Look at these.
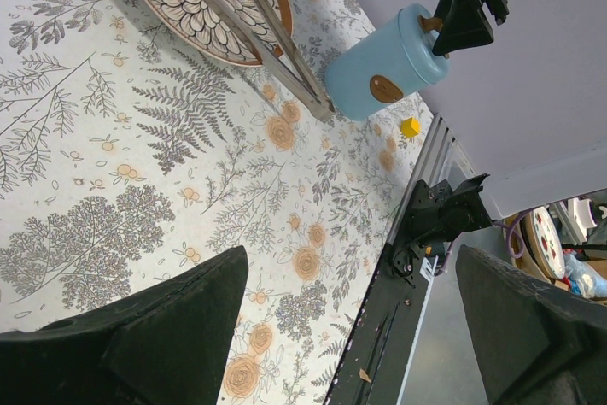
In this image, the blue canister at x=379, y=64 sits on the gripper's right.
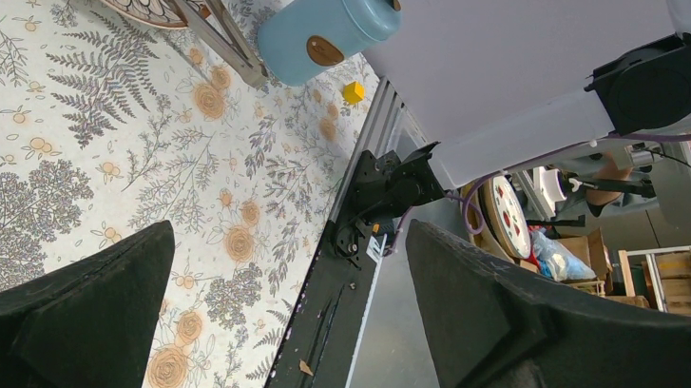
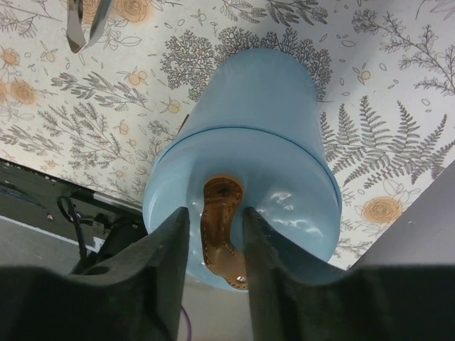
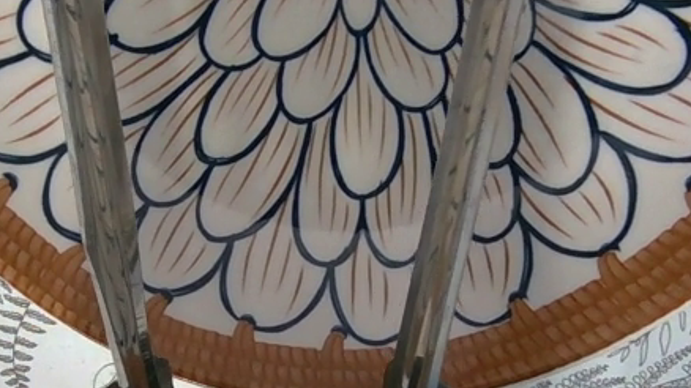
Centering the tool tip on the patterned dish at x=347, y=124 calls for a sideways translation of 0.016 m to the right.
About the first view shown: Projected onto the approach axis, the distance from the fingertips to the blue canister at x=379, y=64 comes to 0.393 m.
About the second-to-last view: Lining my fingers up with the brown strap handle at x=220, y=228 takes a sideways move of 0.002 m to the right.
